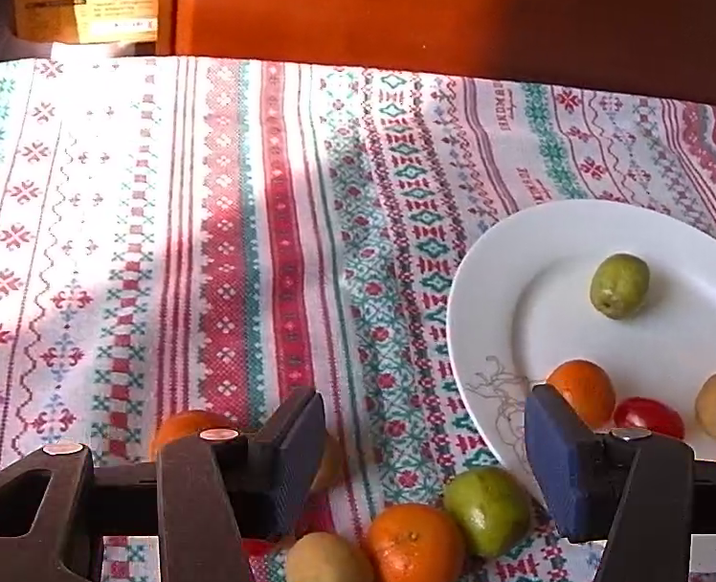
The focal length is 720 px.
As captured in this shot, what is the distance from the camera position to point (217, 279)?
30.0 cm

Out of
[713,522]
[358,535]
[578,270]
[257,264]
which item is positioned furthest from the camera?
[578,270]

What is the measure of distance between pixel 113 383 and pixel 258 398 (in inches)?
2.20

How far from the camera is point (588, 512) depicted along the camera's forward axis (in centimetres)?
9.8

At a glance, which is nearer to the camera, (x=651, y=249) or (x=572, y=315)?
(x=572, y=315)

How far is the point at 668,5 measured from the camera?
0.397 metres

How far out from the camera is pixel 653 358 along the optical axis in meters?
0.311

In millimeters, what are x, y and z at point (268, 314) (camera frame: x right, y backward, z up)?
(-38, -299, -10)

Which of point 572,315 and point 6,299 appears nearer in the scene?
point 6,299

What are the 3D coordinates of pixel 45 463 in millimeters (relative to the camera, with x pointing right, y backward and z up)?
(-45, -93, -25)

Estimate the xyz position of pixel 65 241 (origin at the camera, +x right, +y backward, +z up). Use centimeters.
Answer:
(-13.2, -30.3, 2.0)

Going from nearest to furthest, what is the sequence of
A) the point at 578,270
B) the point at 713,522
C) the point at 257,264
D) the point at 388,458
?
the point at 713,522 → the point at 388,458 → the point at 257,264 → the point at 578,270

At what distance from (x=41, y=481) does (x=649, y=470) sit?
84 mm

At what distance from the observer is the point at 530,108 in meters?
0.422

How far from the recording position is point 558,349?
0.305 meters

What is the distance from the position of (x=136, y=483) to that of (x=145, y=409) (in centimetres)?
17.0

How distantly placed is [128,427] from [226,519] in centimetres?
18.3

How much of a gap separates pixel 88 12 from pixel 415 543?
1.577ft

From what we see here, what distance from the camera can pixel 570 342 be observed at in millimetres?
309

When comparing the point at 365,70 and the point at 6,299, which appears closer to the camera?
the point at 6,299

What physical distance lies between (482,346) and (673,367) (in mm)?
98

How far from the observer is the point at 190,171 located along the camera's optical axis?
34.5 cm

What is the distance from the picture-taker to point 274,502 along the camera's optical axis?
10.4 cm
